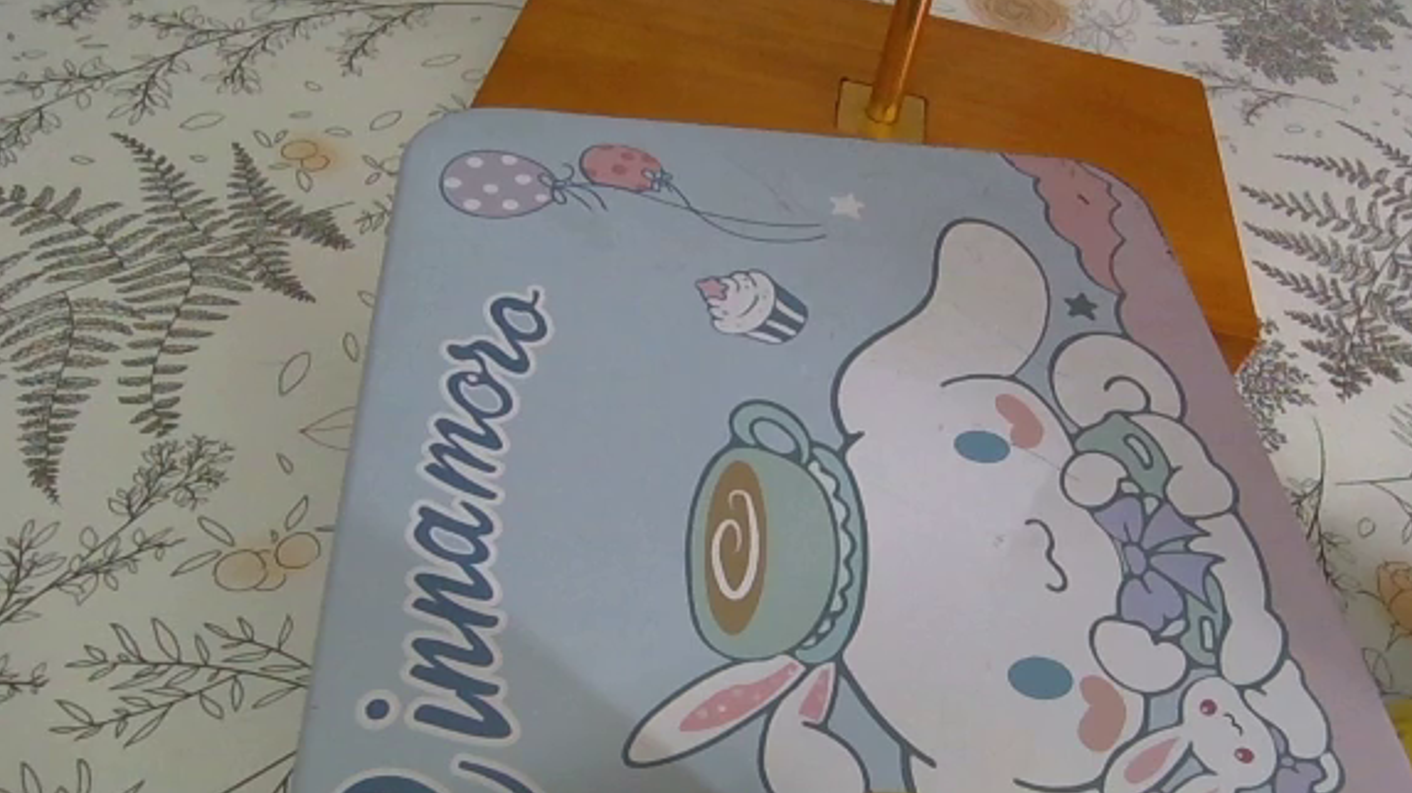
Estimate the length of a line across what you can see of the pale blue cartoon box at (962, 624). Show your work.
Actual size ≈ 12.7 cm
Opposite edges: (334, 568), (1359, 660)
Size in the image = √((1359 − 334)² + (660 − 568)²) = 1029 px
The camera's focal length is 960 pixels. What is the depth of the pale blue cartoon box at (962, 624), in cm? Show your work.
Depth = focal length × actual size ÷ size in the image = 960 × 12.7 ÷ 1029 = 11.8 cm
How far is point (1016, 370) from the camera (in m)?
0.141
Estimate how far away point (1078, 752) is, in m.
0.110
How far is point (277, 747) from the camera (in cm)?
16.7
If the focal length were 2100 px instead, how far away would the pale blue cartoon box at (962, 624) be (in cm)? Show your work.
Depth = focal length × actual size ÷ size in the image = 2100 × 12.7 ÷ 1029 = 25.9 cm
